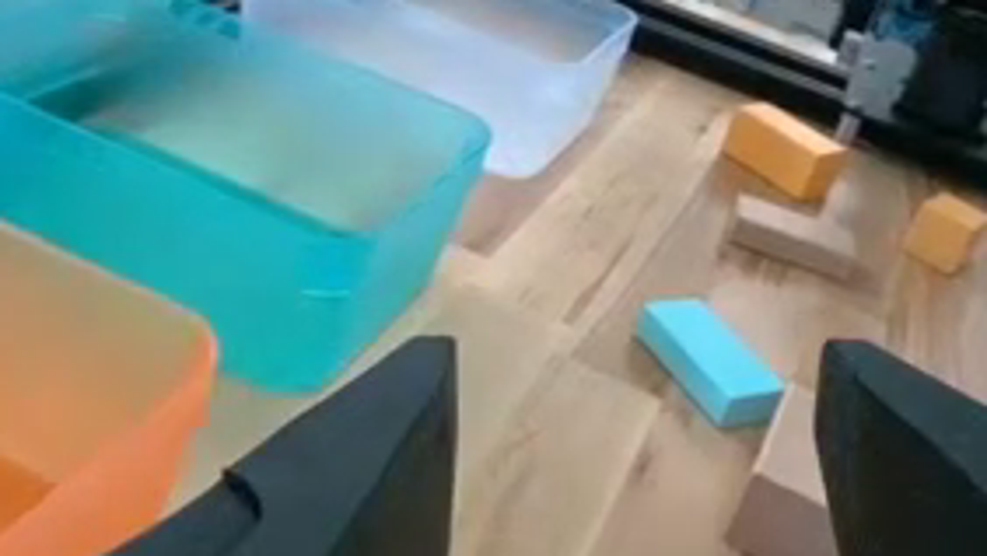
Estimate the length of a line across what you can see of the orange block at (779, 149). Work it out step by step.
Real size ≈ 6.8 cm
Opposite edges: (731, 122), (835, 181)
Size in the image = sqrt((835 - 731)^2 + (181 - 122)^2) = 120 px
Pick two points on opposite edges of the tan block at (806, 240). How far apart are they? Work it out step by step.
Real size ≈ 6.2 cm
Opposite edges: (736, 217), (855, 257)
Size in the image = sqrt((855 - 736)^2 + (257 - 217)^2) = 126 px
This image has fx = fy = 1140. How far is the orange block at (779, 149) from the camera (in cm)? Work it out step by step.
Depth = focal length * real size / size in the image = 1140 * 6.8 / 120 = 64.6 cm
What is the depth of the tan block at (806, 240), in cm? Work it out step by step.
Depth = focal length * real size / size in the image = 1140 * 6.2 / 126 = 56.1 cm
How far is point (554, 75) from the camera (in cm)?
52.0
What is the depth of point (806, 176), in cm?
61.9
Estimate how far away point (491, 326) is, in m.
0.432
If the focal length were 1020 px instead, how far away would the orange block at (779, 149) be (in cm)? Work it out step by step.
Depth = focal length * real size / size in the image = 1020 * 6.8 / 120 = 57.8 cm
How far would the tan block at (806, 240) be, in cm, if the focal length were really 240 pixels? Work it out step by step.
Depth = focal length * real size / size in the image = 240 * 6.2 / 126 = 11.8 cm
